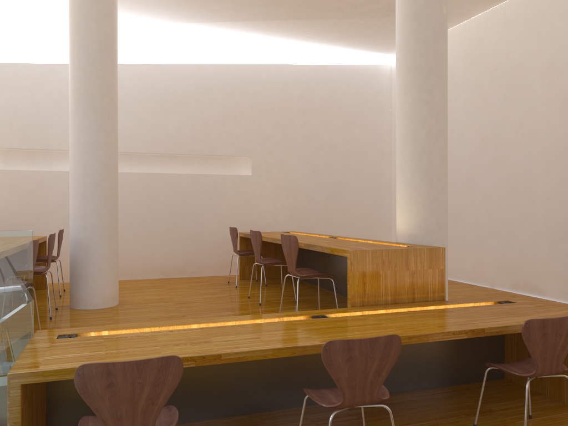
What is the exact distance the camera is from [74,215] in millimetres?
4433

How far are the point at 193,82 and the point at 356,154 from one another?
2.58 metres

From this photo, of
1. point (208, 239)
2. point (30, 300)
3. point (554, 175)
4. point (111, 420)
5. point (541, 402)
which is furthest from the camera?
point (208, 239)

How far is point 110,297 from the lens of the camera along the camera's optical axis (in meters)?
4.51

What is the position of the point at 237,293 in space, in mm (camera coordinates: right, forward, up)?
(-496, 5270, -859)

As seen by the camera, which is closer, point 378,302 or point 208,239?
point 378,302

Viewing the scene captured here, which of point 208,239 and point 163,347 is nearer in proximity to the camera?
point 163,347

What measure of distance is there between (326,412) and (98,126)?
123 inches

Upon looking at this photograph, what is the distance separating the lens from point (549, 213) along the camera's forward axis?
4.81 m

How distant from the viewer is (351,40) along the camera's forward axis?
6728 mm

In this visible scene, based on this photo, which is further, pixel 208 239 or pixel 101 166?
pixel 208 239

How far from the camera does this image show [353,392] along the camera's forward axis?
215 centimetres

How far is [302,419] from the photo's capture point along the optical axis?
7.88ft

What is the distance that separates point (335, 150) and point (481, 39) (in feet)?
8.00

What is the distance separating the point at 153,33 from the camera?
6490 millimetres

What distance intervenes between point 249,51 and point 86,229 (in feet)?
12.4

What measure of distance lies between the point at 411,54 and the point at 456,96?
2.35 meters

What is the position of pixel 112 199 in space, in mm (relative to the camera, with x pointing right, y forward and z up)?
(-1580, 4541, 120)

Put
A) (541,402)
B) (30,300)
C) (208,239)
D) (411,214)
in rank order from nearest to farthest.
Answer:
(30,300), (541,402), (411,214), (208,239)

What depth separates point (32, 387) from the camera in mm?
2229

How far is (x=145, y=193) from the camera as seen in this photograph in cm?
639

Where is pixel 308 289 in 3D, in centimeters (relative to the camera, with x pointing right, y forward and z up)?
(28, 552, -86)

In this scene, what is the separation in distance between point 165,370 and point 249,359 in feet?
1.65
